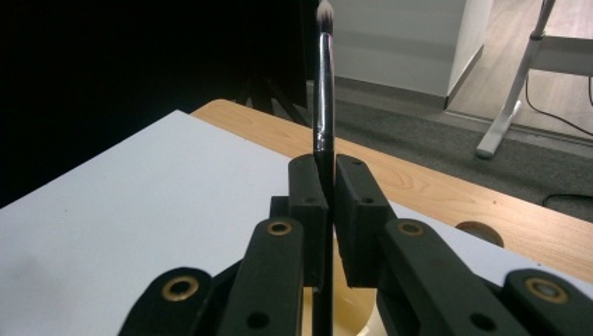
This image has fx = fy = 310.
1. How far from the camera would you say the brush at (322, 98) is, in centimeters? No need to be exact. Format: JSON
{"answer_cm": 11}
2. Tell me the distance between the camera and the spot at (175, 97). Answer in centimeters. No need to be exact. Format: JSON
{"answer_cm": 110}
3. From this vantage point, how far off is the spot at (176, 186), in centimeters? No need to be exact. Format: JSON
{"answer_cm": 42}
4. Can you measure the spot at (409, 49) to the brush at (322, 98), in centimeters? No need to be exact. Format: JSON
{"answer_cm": 165}
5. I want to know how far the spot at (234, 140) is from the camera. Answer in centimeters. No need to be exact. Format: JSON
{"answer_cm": 49}
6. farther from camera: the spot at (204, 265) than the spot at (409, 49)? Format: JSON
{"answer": false}
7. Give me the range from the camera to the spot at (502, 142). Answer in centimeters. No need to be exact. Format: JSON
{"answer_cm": 138}
